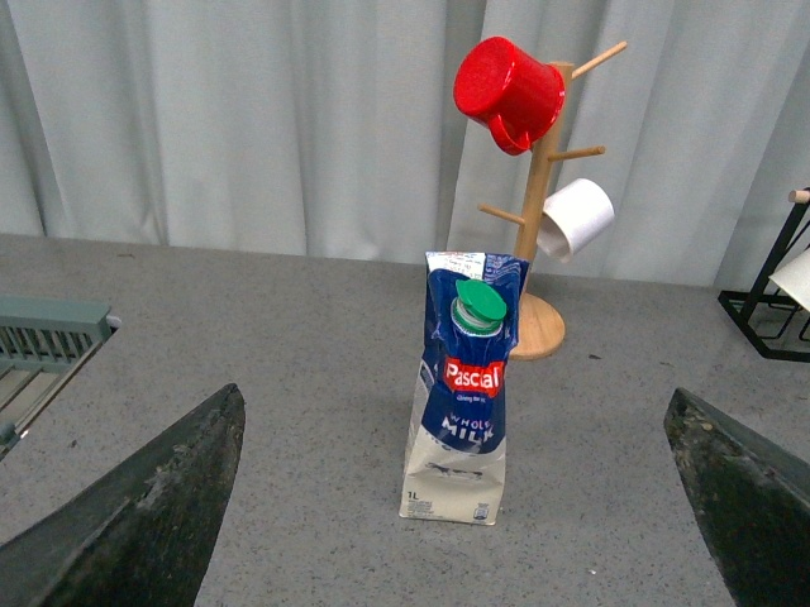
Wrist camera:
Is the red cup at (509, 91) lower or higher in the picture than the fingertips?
In the picture, the red cup at (509, 91) appears higher than the fingertips.
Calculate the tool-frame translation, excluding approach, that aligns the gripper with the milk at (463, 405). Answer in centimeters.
You'd move 2.5 cm right and 12.3 cm down.
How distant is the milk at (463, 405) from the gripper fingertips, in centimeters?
Around 19.4 cm, I'd say.
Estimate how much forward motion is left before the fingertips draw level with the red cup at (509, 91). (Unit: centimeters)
Looks like 35.7 cm.
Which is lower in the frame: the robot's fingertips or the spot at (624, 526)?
The spot at (624, 526) is lower in the frame.
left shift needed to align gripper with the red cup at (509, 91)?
No.
